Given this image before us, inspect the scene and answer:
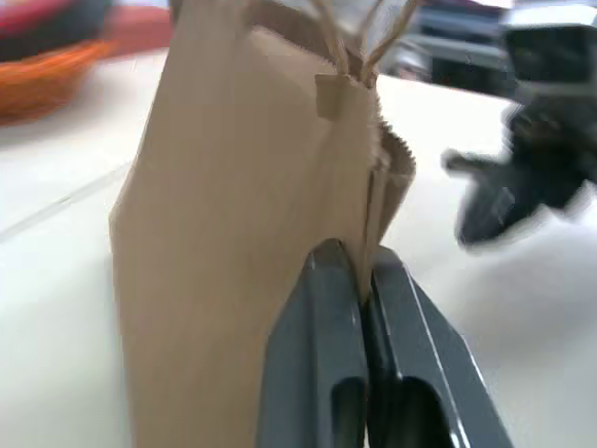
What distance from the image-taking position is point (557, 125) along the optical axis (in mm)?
208

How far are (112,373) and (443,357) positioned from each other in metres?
0.18

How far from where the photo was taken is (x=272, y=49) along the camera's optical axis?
5.24 inches

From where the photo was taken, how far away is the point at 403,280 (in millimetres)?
72

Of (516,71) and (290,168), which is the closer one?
(290,168)

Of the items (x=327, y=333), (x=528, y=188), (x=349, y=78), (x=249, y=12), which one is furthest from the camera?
(x=528, y=188)

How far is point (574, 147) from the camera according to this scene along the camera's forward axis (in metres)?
0.21

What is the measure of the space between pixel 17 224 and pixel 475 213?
30.8 cm

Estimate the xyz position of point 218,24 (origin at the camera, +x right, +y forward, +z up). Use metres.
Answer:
(-0.034, 0.170, 0.084)

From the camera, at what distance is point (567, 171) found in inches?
8.45

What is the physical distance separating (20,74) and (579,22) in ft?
1.43

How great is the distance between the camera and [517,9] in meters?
0.19

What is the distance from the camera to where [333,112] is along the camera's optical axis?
0.10m

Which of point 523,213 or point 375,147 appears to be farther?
point 523,213

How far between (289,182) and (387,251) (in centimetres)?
4.0

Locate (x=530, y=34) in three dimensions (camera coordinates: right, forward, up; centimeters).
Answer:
(10.8, 18.6, 8.8)

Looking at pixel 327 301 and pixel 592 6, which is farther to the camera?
pixel 592 6

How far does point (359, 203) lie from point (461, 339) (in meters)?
0.03

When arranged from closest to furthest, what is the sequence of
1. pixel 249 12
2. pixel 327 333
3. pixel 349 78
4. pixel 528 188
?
1. pixel 327 333
2. pixel 349 78
3. pixel 249 12
4. pixel 528 188

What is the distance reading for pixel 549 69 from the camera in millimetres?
188

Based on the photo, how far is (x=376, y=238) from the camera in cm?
7.5

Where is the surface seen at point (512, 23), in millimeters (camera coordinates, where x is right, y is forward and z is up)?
(102, 191, 96)

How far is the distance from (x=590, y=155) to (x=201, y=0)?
0.21 meters
